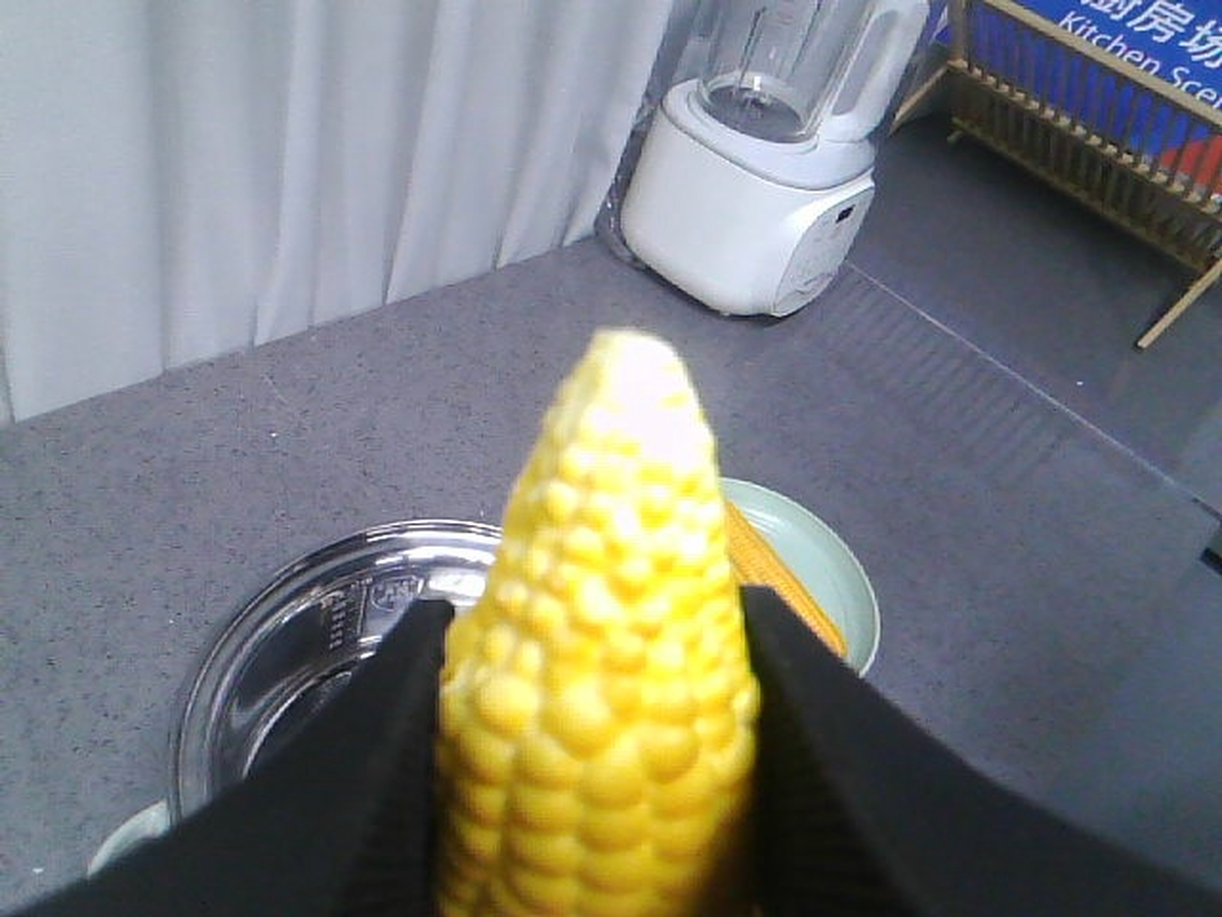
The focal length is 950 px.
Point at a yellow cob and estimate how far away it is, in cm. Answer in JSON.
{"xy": [600, 692], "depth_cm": 9.2}
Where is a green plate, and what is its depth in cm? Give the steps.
Pixel: (799, 535)
Edges: (763, 488), (877, 646)
Size in the image = √((877 − 763)² + (646 − 488)²) = 195 px
True size ≈ 14.7 cm
Distance from the camera = focal length × true size ÷ size in the image = 950 × 14.7 ÷ 195 = 71.6 cm
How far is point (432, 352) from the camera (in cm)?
81.7
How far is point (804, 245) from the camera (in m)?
0.889
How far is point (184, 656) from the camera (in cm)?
55.9
